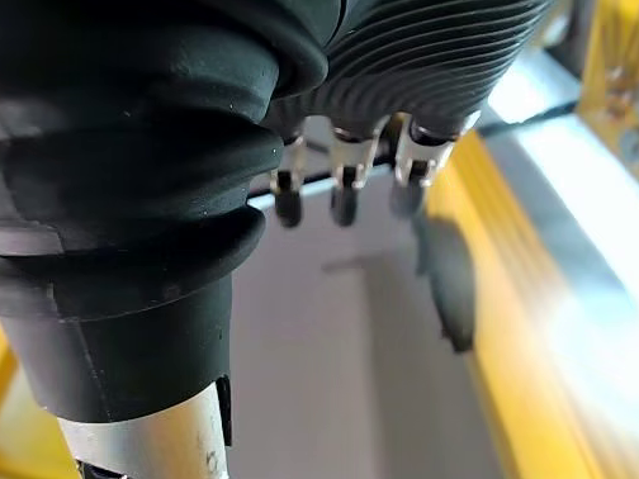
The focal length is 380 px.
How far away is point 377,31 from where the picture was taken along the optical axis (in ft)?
0.273

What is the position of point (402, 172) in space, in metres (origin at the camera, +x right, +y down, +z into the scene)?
(0.037, -0.030, 0.177)

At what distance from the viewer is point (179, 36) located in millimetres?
49

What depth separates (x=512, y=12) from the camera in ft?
0.272

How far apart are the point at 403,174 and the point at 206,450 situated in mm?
137

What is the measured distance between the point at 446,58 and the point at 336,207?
11.7 centimetres

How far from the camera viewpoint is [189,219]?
6.0 cm

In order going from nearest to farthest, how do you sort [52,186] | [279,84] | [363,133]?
[52,186], [279,84], [363,133]

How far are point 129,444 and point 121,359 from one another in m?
0.022

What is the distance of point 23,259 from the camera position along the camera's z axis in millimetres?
55

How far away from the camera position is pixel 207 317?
0.244 ft

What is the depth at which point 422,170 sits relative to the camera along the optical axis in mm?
172

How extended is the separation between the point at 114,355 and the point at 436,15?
9.1cm

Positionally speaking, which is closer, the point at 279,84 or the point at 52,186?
the point at 52,186

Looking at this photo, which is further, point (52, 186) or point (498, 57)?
point (498, 57)

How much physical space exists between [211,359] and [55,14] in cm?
6.4

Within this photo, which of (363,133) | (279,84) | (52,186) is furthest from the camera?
(363,133)

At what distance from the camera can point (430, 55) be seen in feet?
0.306

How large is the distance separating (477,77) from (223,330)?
88 millimetres

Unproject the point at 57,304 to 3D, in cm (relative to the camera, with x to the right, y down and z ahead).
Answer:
(-3.9, 1.0, 5.3)

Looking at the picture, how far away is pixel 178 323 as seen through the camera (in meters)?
0.070

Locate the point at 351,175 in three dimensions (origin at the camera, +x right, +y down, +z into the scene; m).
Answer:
(0.015, -0.029, 0.179)

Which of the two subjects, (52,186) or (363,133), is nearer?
(52,186)
